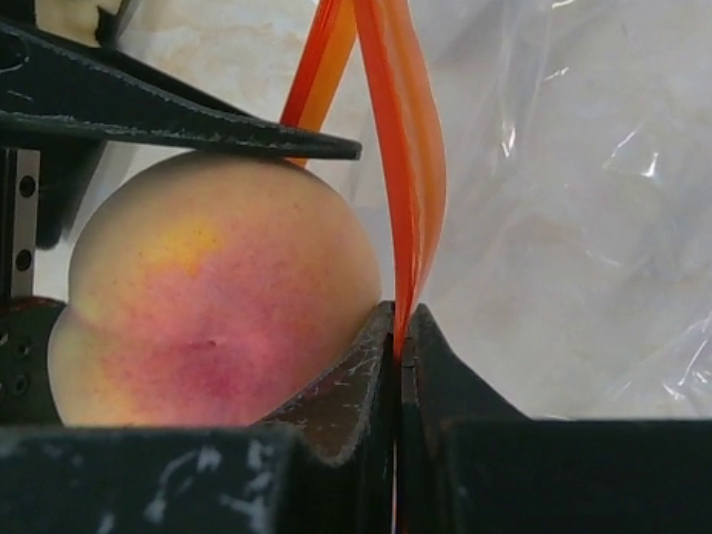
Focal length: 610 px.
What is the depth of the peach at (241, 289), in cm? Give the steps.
Actual size ≈ 6.5 cm
Edge pixels: (68, 289), (379, 289)
Size in the image = 379 - 68 = 311 px
Depth = focal length * actual size / size in the image = 610 * 6.5 / 311 = 12.7 cm
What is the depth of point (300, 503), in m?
0.032
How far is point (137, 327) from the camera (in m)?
0.115
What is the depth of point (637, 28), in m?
0.297
